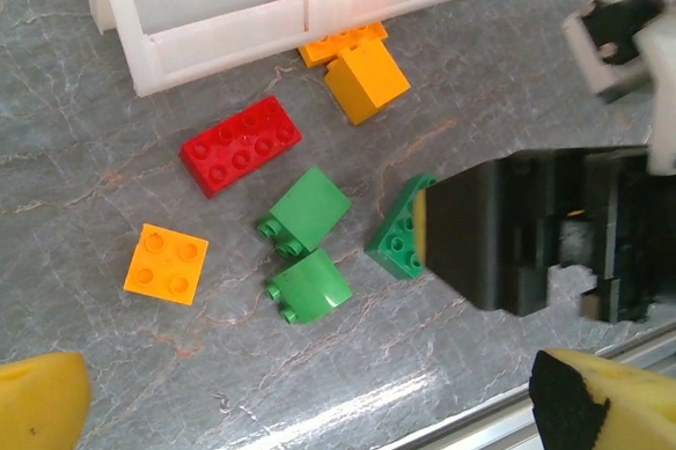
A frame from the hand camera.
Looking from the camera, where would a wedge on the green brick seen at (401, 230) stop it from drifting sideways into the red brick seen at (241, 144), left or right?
Left.
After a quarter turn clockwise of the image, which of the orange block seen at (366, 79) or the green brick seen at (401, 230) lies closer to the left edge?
The green brick.
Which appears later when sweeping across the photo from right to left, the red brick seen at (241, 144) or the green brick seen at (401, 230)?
The red brick.
